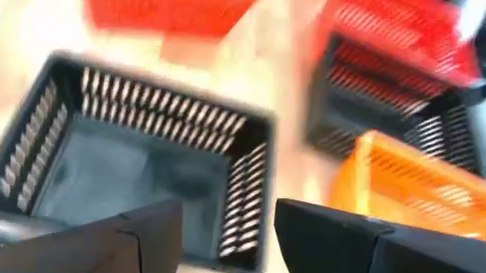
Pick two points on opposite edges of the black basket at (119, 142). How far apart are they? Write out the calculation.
Real span ≈ 16.1 cm
Opposite edges: (7, 130), (268, 191)
Span in the image = √((268 - 7)² + (191 - 130)²) = 268 px
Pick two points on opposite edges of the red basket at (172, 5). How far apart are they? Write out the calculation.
Real span ≈ 14.1 cm
Opposite edges: (87, 6), (248, 6)
Span in the image = 248 - 87 = 161 px
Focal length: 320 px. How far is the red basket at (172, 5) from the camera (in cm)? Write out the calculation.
Depth = focal length · real span / span in the image = 320 · 14.1 / 161 = 28.0 cm
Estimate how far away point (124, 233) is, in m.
0.06
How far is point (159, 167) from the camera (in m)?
0.26
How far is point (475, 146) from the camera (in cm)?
29.0
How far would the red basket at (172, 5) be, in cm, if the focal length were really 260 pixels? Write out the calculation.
Depth = focal length · real span / span in the image = 260 · 14.1 / 161 = 22.8 cm
